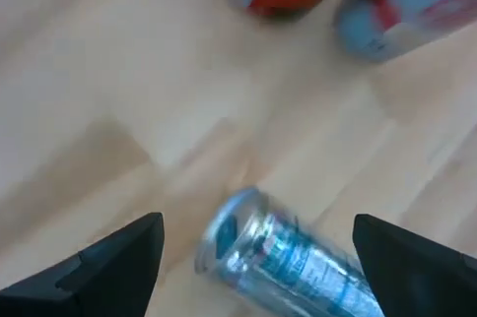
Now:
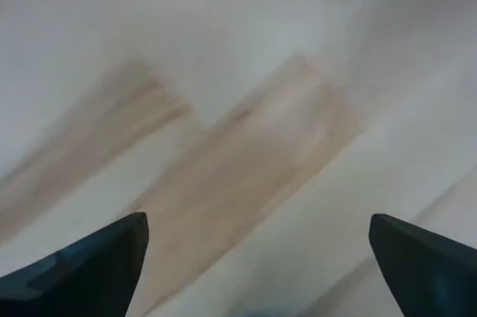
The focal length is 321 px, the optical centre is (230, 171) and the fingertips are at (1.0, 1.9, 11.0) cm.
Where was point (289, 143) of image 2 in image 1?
[221, 180]
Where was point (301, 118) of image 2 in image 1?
[228, 162]
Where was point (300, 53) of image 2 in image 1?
[225, 118]
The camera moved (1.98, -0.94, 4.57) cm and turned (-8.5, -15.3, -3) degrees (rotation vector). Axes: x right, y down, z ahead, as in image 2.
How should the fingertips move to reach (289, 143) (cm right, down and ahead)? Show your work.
Match in image 1: (221, 180)
Lens distortion: small
Without the rotation = (221, 180) rotated by (8.5, 15.3, 3) degrees = (309, 133)
Shift in x = 309 - 289 = 20 px
Pixels from centre = 309 - 230 = 79 px
Depth = (focal length · move right - pixels from centre · move ahead) / shift = (321 · 1.98 - 79 · 4.57) / 20 = (635.58 - 361.03) / 20 = 274.55 / 20 = 13.7 cm
Right of the camera = (x - centre x) · depth / focal length = (289 - 230) · 13.7 / 321 = 2.5 cm
Down from the camera = (y - centre y) · depth / focal length = (143 - 171) · 13.7 / 321 = -1.2 cm
Offset = (right, down, depth) - fingertips = (2.5, -1.2, 13.7) - (1.0, 1.9, 11.0) = (1.5, -3.1, 2.7) cm
If I closed now, would that point be between the fingertips? no
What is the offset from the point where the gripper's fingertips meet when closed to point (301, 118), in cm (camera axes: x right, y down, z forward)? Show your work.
Match in image 1: (228, 162)
Lens distortion: small
Without the rotation = (228, 162) rotated by (8.5, 15.3, 3) degrees = (318, 115)
Shift in x = 318 - 301 = 17 px
Pixels from centre = 318 - 230 = 88 px
Depth = (focal length · move right - pixels from centre · move ahead) / shift = (321 · 1.98 - 88 · 4.57) / 17 = (635.58 - 402.16) / 17 = 233.42 / 17 = 13.7 cm
Right of the camera = (x - centre x) · depth / focal length = (301 - 230) · 13.7 / 321 = 3.0 cm
Down from the camera = (y - centre y) · depth / focal length = (118 - 171) · 13.7 / 321 = -2.3 cm
Offset = (right, down, depth) - fingertips = (3.0, -2.3, 13.7) - (1.0, 1.9, 11.0) = (2.0, -4.2, 2.7) cm
If I closed now, would that point be between the fingertips? no
